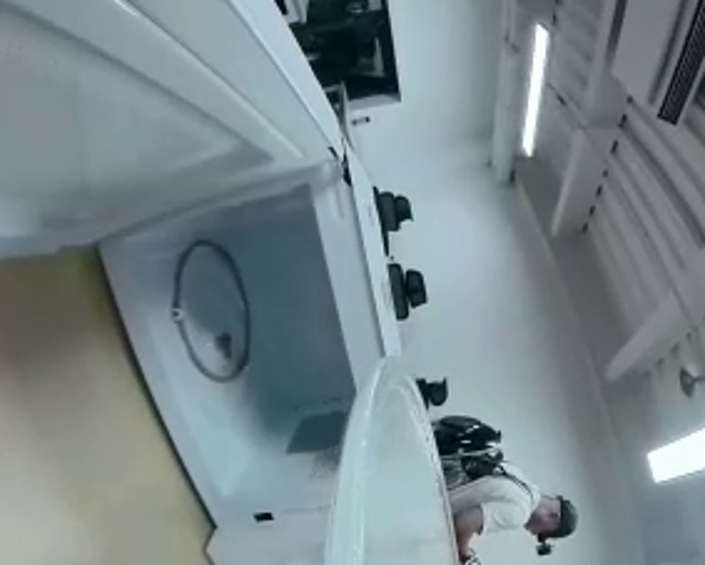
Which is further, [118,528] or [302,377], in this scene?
[302,377]

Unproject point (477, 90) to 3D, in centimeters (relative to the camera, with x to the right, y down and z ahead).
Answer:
(132.2, -223.5, 419.8)

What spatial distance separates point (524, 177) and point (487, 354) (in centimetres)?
237.6

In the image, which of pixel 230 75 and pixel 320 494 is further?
pixel 320 494

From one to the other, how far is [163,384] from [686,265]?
10.201ft

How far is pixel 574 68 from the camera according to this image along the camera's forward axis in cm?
307.2

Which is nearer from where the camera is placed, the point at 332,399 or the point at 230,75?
the point at 230,75

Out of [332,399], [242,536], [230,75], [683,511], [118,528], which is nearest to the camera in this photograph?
[230,75]

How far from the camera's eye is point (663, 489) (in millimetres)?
2145

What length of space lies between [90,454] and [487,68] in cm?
480.2

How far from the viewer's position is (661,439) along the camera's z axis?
236.9 cm

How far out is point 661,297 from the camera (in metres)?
2.464

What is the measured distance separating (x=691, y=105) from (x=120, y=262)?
3100mm

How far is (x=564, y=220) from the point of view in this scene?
370.1cm

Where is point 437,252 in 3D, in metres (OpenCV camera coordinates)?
(0.875, -0.333, 4.002)

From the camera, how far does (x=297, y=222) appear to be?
1.885ft

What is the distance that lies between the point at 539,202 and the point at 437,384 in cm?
257.3

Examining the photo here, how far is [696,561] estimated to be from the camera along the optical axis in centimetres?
154.1

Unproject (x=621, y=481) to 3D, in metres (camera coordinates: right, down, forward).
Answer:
(2.206, 1.504, 2.302)

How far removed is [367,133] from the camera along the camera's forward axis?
4601 mm

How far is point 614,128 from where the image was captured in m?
2.873

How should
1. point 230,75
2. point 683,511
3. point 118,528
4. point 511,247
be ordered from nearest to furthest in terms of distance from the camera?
point 230,75 → point 118,528 → point 683,511 → point 511,247

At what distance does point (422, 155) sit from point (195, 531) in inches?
196.55
